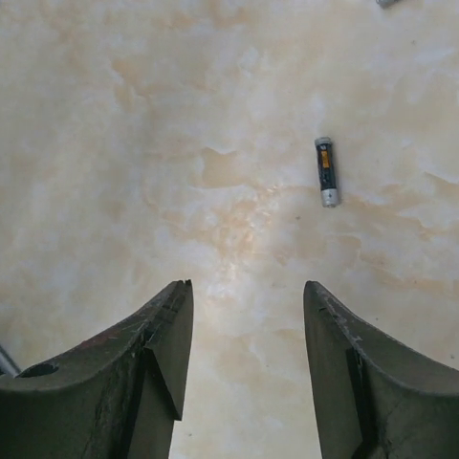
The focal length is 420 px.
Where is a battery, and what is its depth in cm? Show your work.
Location: (331, 200)
Edge pixels: (322, 137), (331, 207)
Span in the image = √((331 - 322)² + (207 - 137)²) = 71 px
Physical span ≈ 4.3 cm
Distance = focal length × physical span / span in the image = 420 × 4.3 / 71 = 25.4 cm
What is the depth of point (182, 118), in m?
0.31
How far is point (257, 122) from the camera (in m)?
0.28
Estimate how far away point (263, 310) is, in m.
0.27
